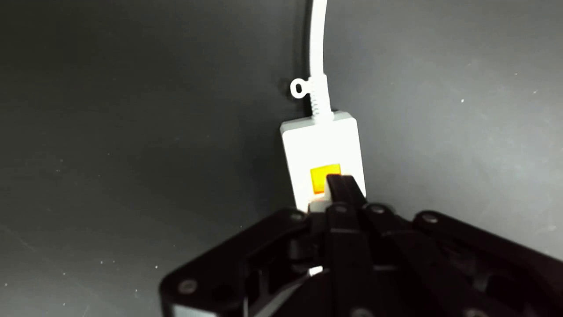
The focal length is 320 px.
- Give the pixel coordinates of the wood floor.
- I can't spot any wood floor.
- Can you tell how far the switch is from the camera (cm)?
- About 22.4 centimeters.
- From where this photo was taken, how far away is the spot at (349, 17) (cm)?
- About 22.7 centimeters.
